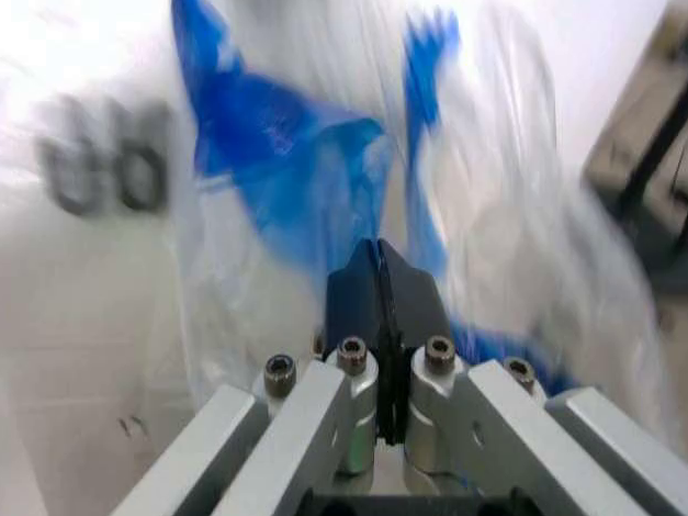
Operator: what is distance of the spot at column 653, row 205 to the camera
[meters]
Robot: The depth is 1.142 m.
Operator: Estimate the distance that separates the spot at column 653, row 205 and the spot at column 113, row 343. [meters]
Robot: approx 1.477 m
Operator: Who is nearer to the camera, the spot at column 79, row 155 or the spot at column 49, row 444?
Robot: The spot at column 79, row 155 is closest.
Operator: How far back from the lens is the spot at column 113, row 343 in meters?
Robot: Roughly 0.213 m.
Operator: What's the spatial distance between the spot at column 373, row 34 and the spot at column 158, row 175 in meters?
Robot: Estimated: 0.153 m.
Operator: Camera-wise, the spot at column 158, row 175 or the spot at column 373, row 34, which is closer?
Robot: The spot at column 158, row 175, it seems.
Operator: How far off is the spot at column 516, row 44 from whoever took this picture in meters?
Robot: Maybe 0.346 m.
